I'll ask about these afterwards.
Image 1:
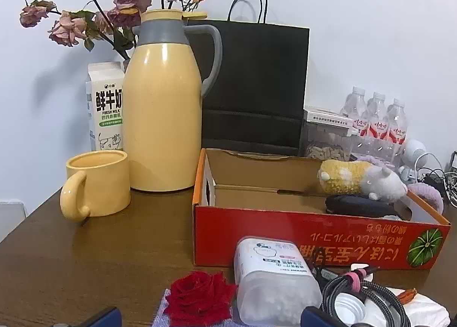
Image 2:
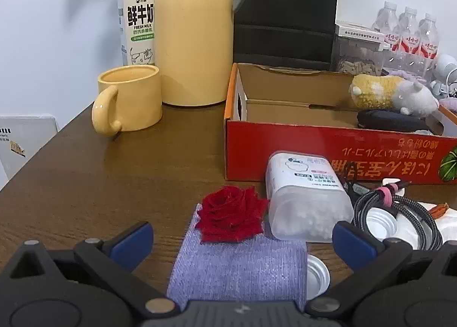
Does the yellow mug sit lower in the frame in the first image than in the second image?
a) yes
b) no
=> a)
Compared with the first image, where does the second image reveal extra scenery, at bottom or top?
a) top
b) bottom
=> b)
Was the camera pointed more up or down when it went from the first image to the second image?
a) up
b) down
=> b)
